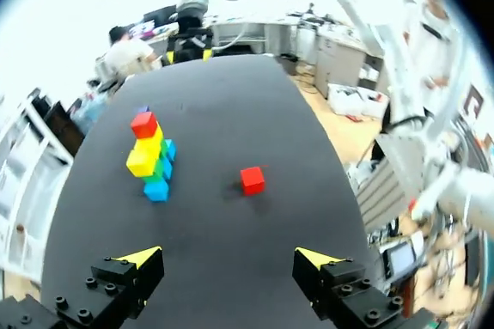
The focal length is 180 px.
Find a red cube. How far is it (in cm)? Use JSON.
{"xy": [252, 175], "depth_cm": 27.9}
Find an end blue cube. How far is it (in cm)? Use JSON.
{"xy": [156, 191], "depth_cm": 27.9}
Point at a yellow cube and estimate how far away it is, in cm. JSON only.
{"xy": [142, 163], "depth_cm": 23.8}
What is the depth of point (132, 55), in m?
1.37
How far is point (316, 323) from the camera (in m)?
0.17
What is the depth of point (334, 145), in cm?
133.0
